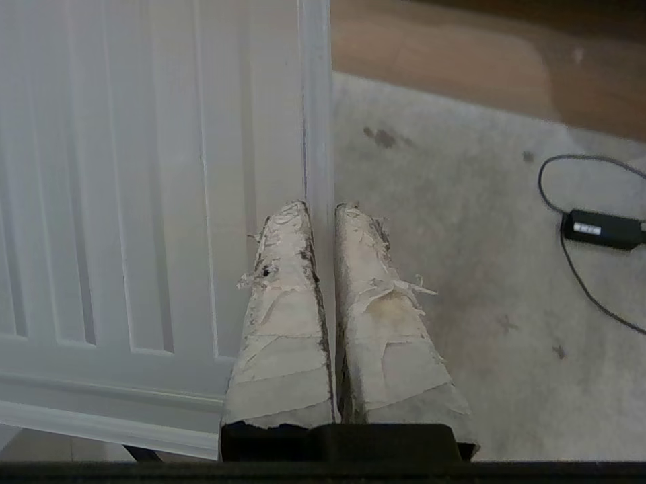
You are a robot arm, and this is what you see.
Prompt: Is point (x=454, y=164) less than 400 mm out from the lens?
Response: no

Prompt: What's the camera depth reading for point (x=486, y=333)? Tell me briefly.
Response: Maybe 704 mm.

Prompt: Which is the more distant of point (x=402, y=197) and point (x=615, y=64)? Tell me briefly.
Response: I'd go with point (x=615, y=64).

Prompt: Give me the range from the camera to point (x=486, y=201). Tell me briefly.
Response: It's about 820 mm away.

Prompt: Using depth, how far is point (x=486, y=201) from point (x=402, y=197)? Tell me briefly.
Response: Best guess: 150 mm.

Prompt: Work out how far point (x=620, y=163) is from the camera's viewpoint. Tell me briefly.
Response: Close to 875 mm.

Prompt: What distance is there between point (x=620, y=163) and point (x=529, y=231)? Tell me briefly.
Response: Straight line: 256 mm.

